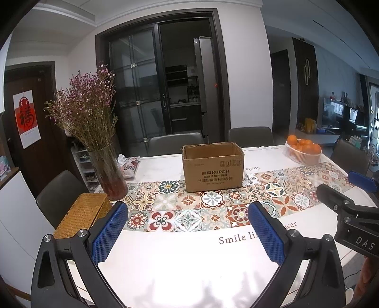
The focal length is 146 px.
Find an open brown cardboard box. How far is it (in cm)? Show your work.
Location: (213, 171)
Edge pixels: (183, 169), (243, 164)
Apparent span = √((243 - 183)² + (169 - 164)²) = 60 px
Real span ≈ 23.0 cm
Depth = focal length × real span / apparent span = 146 × 23.0 / 60 = 56.0 cm
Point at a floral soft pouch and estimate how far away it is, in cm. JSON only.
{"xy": [129, 167], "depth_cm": 74.8}
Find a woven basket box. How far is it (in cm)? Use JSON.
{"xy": [83, 213], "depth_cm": 38.5}
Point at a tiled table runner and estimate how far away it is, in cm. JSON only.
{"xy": [189, 206], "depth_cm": 52.2}
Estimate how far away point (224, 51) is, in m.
1.25
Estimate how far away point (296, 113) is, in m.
2.24
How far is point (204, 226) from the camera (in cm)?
43.3
